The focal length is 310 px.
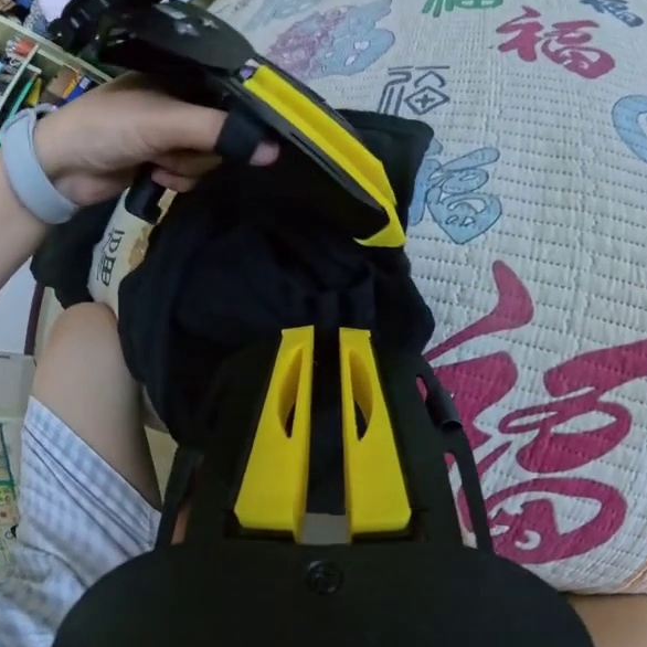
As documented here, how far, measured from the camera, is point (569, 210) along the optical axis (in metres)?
0.162

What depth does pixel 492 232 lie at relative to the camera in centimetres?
18.8

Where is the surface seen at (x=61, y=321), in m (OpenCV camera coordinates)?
(-0.374, -0.007, 0.351)

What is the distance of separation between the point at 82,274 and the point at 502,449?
0.620m

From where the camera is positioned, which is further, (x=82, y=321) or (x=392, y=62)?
(x=82, y=321)

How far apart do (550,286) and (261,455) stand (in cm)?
19.4

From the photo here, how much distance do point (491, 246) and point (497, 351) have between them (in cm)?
7.0

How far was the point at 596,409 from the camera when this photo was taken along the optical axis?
0.463ft

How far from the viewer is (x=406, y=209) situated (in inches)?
8.34

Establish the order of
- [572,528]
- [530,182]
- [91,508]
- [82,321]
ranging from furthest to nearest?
1. [82,321]
2. [91,508]
3. [530,182]
4. [572,528]

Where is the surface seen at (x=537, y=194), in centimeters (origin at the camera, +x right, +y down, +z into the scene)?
(14.6, -9.0, 17.4)

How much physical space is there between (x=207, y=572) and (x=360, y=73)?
373 mm

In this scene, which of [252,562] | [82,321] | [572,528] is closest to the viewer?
[252,562]

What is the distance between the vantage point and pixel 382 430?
0.249 feet

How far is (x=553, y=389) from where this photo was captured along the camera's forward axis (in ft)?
0.517

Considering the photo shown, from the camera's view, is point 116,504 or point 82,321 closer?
point 116,504

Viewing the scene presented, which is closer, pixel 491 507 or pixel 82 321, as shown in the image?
pixel 491 507

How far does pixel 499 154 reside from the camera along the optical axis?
0.621 feet

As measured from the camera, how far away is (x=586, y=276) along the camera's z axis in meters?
0.154

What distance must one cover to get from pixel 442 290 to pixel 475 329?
0.034 m

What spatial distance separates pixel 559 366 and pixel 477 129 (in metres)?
0.183

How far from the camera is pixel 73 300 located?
1.447 ft

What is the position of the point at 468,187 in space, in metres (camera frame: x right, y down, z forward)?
(0.104, -0.099, 0.199)
